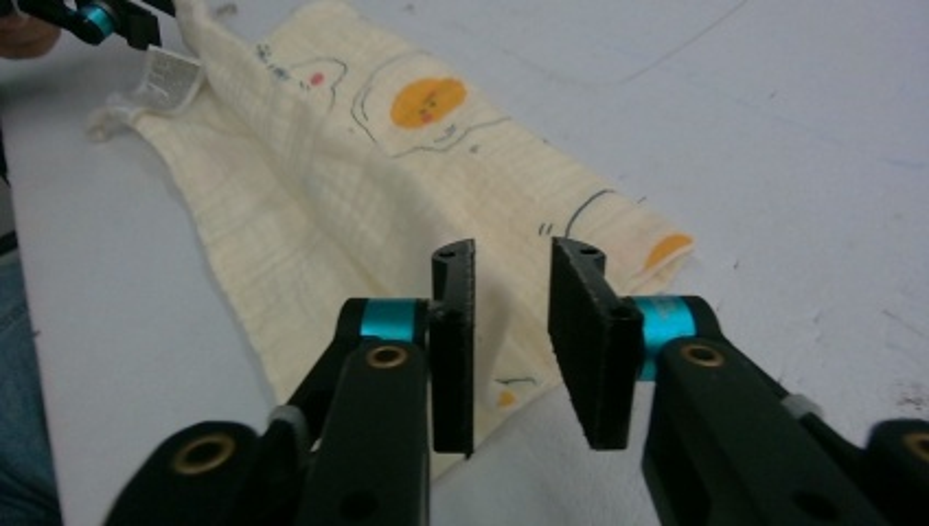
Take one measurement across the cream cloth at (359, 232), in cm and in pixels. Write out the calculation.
Actual size ≈ 14.5 cm
Edge pixels: (266, 364), (466, 81)
Size in pixels = √((466 - 266)² + (364 - 81)²) = 347 px
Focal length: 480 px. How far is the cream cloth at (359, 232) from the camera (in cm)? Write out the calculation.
Depth = focal length · actual size / size in pixels = 480 · 14.5 / 347 = 20.1 cm
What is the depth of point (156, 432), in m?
0.160
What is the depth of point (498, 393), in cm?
14.3
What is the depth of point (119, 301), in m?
0.200
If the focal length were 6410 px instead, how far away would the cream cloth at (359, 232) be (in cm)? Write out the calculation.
Depth = focal length · actual size / size in pixels = 6410 · 14.5 / 347 = 267.9 cm
